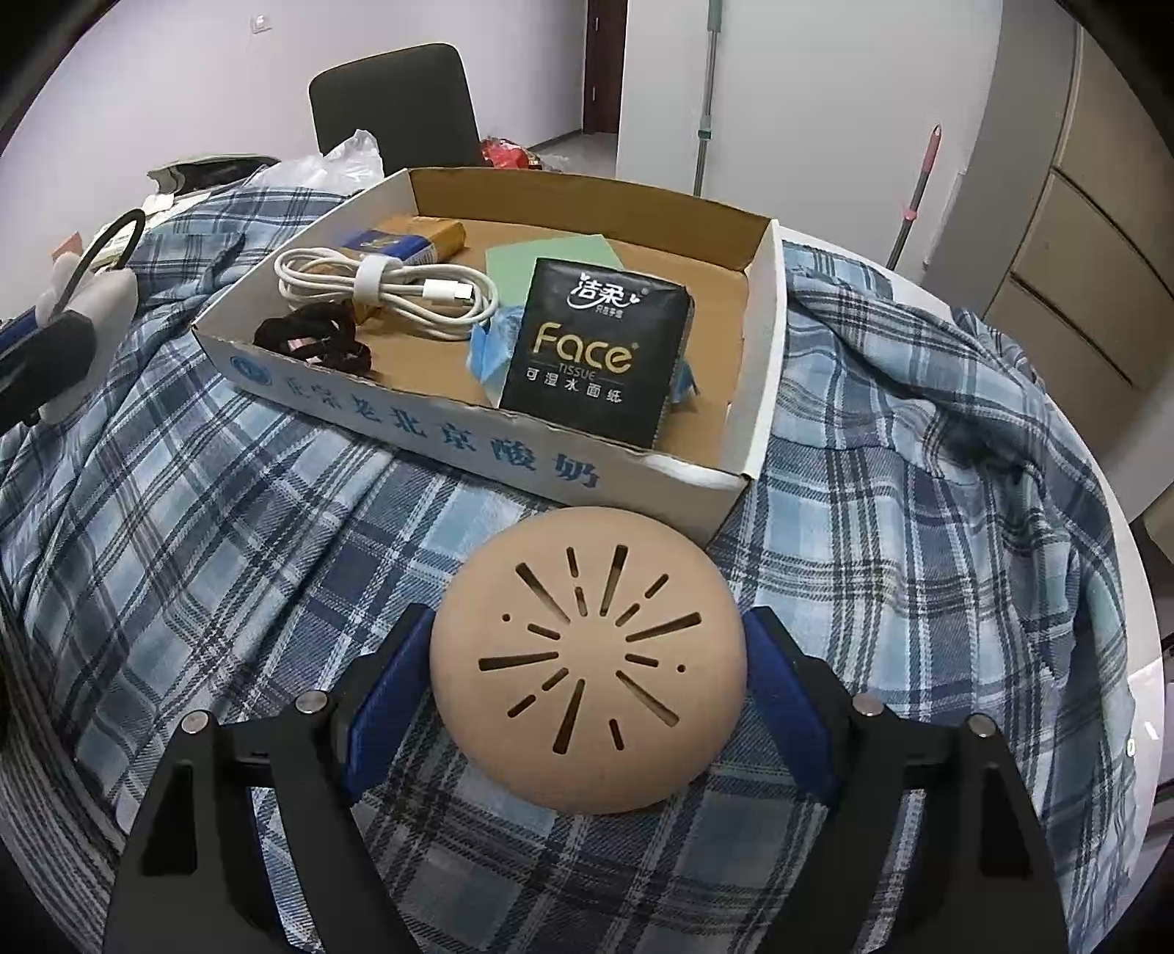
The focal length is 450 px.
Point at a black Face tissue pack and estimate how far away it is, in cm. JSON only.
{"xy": [595, 353], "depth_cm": 12.5}
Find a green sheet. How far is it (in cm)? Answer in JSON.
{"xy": [520, 267], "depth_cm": 21.2}
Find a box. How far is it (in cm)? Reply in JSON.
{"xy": [470, 434], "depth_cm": 12.3}
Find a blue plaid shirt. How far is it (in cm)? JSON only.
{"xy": [918, 456], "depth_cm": 15.9}
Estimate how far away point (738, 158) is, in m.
0.915
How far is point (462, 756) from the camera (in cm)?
10.0
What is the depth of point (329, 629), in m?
0.117
